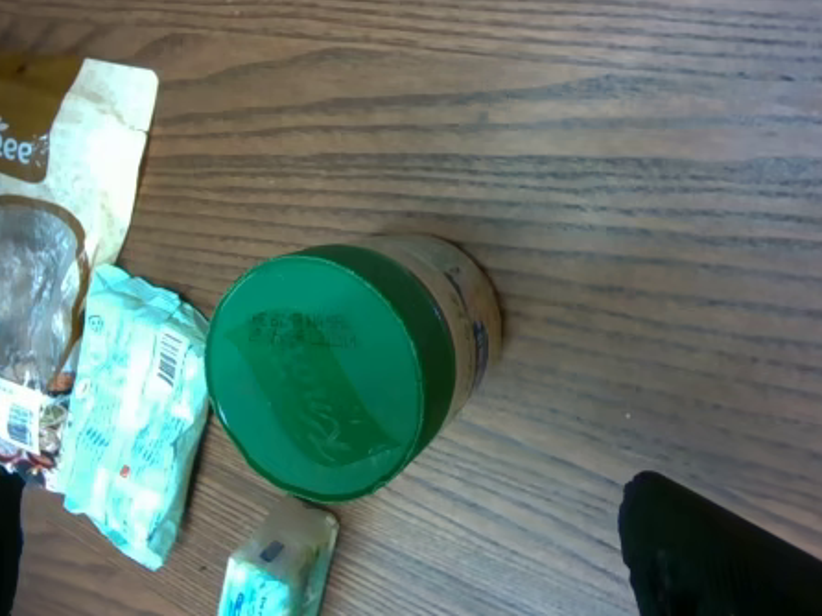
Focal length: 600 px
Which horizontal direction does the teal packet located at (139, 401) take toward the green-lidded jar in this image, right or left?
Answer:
right
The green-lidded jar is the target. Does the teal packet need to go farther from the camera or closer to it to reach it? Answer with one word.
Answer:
closer
